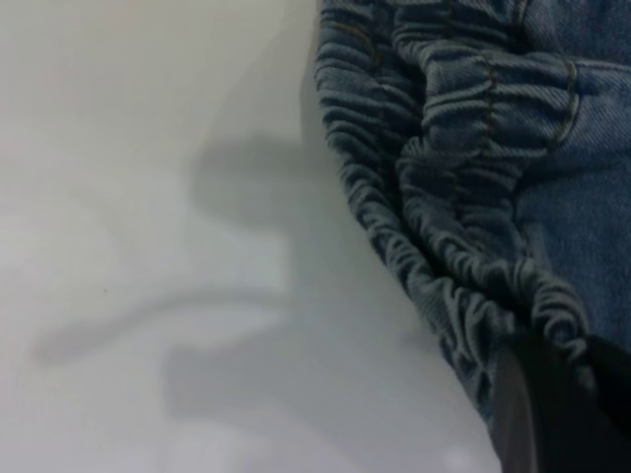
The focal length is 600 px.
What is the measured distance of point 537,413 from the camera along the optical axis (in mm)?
95

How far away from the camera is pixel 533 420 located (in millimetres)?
94

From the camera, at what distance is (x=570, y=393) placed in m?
0.101

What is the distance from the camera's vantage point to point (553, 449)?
0.279 ft

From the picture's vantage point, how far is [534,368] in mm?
109

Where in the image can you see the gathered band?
(444, 196)
